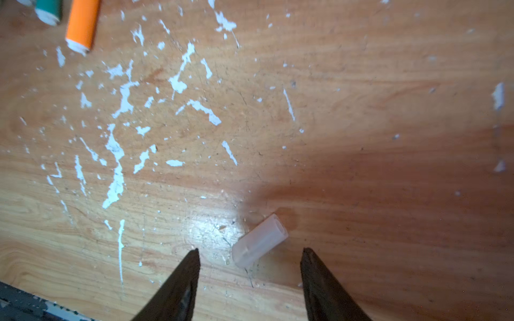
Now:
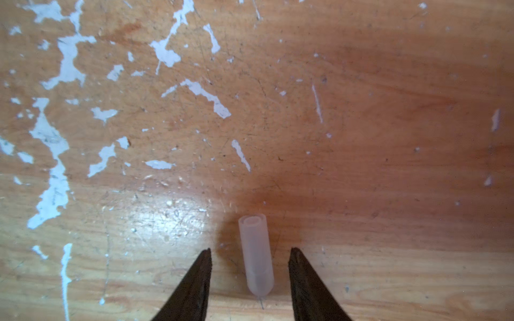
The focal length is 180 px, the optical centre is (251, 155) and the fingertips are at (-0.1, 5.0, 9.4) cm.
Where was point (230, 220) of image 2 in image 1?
[223, 206]
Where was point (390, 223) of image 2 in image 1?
[373, 213]
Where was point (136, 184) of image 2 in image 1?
[161, 178]
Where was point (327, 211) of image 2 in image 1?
[305, 199]
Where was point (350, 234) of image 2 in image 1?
[329, 222]
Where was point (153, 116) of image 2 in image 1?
[170, 128]
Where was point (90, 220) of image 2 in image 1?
[134, 203]
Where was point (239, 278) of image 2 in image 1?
[232, 257]
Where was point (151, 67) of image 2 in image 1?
[169, 95]
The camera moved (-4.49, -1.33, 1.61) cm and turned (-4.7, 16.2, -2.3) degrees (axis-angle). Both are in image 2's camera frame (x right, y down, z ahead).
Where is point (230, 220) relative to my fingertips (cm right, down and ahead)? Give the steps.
In image 1: (223, 206)
Lens distortion: small
Corrected for the turn = (223, 206) rotated by (4.7, -16.2, 2.3) degrees = (166, 192)
Parallax in x = 166 - 230 = -64 px
Pixels from centre = 166 - 251 = -85 px
Depth = (focal length * move right - pixels from centre * move ahead) / parallax = (180 * (-4.49) - (-85) * 1.61) / (-64) = (-808.2 - (-136.85)) / (-64) = -671.35 / (-64) = 10.5 cm
Right of the camera: about -1.2 cm
Down from the camera: about 3.6 cm
Offset = (right, down, depth) - fingertips = (-1.2, 3.6, 10.5) - (-0.1, 5.0, 9.4) = (-1.1, -1.4, 1.1) cm
Between the fingers? no
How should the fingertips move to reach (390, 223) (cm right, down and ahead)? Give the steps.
In image 1: (373, 213)
Lens distortion: small
Corrected for the turn = (373, 213) rotated by (4.7, -16.2, 2.3) degrees = (306, 194)
Parallax in x = 306 - 390 = -84 px
Pixels from centre = 306 - 251 = 55 px
Depth = (focal length * move right - pixels from centre * move ahead) / parallax = (180 * (-4.49) - 55 * 1.61) / (-84) = (-808.2 - 88.55) / (-84) = -896.75 / (-84) = 10.7 cm
Right of the camera: about 8.3 cm
Down from the camera: about 3.8 cm
Offset = (right, down, depth) - fingertips = (8.3, 3.8, 10.7) - (-0.1, 5.0, 9.4) = (8.4, -1.2, 1.3) cm
Between the fingers? no
